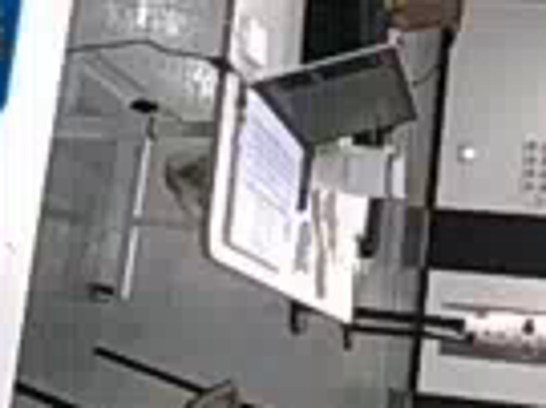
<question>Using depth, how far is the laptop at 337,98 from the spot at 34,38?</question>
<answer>2.7 ft.</answer>
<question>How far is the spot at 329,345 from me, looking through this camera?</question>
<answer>19.4 ft.</answer>
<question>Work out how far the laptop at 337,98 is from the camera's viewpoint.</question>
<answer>4.7 ft.</answer>
